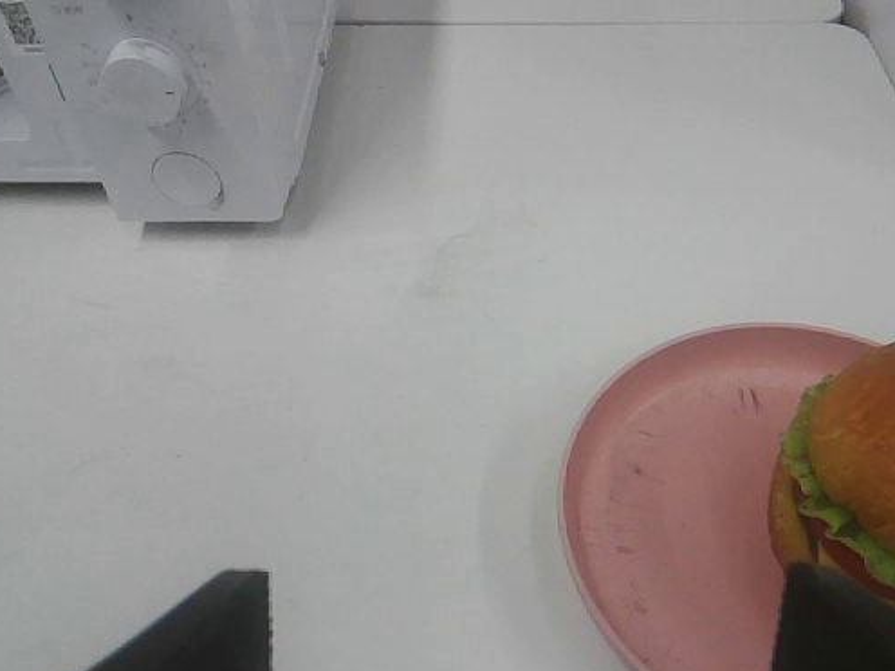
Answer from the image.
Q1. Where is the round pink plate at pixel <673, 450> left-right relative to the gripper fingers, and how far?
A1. It's 7.6 cm to the right.

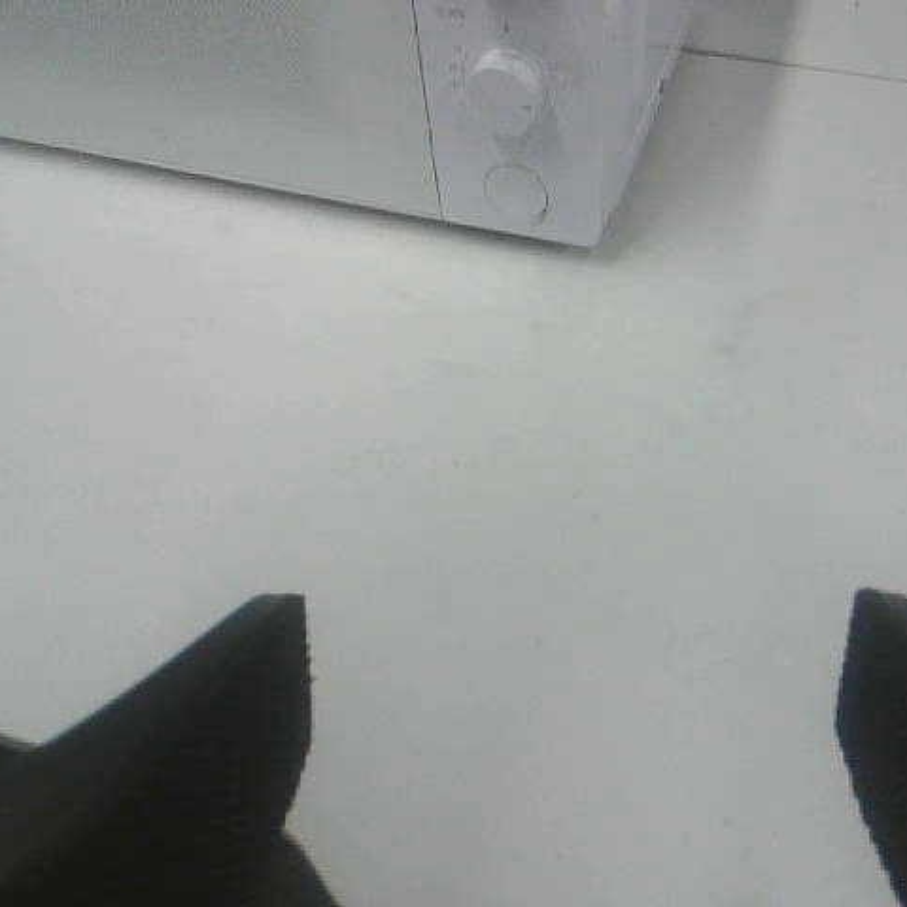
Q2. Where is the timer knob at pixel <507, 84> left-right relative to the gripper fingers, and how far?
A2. It's 2.2 cm to the left.

